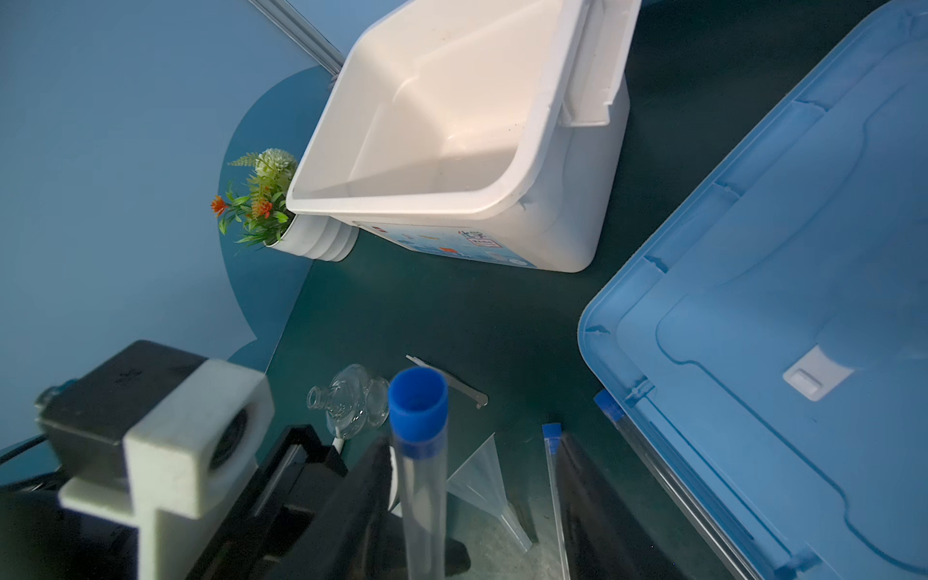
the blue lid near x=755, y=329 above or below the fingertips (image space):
above
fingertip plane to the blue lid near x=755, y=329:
11.2 centimetres
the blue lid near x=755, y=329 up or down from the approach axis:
down
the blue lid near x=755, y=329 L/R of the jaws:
right
